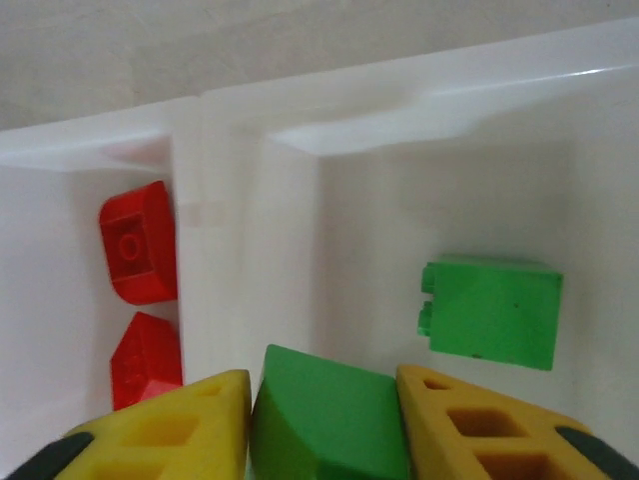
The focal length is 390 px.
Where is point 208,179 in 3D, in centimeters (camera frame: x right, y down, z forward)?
(-3.1, -1.8, 11.5)

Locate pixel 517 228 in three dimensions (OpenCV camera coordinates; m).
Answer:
(0.079, -0.005, 0.152)

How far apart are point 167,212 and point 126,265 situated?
0.034m

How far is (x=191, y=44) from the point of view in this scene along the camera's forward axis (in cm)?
20.6

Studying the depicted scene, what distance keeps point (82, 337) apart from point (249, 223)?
0.138 meters

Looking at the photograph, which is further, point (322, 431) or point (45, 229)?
point (45, 229)

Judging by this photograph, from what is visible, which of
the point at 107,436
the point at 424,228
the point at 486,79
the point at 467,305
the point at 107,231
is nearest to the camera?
the point at 107,436

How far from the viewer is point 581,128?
0.141 meters

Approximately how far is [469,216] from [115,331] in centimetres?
19.3

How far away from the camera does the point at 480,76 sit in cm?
8.6

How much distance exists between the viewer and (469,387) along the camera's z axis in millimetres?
78

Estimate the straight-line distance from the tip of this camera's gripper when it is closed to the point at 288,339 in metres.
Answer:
0.056

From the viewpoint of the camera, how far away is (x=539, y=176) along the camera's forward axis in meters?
0.147

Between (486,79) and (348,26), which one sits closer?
(486,79)

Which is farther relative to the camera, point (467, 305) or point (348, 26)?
point (348, 26)

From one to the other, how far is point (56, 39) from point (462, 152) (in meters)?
0.252

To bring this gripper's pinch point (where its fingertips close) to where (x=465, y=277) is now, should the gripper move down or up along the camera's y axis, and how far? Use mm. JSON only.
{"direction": "up", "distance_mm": 23}

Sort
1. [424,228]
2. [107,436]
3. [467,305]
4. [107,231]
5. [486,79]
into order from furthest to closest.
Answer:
[107,231], [424,228], [467,305], [486,79], [107,436]

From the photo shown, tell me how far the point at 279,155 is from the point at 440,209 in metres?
0.071

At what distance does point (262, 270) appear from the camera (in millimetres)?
128

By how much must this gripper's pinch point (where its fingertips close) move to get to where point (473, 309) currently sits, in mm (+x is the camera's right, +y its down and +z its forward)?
(51, -13, 36)

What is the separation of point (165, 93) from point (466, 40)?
0.154 m

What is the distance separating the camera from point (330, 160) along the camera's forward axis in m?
0.174

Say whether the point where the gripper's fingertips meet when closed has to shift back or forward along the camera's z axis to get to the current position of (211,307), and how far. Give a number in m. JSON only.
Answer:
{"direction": "forward", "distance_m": 0.024}

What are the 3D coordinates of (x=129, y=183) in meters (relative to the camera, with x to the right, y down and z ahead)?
(-0.103, -0.032, 0.216)

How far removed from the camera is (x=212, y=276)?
0.116m

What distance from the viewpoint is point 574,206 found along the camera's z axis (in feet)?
0.473
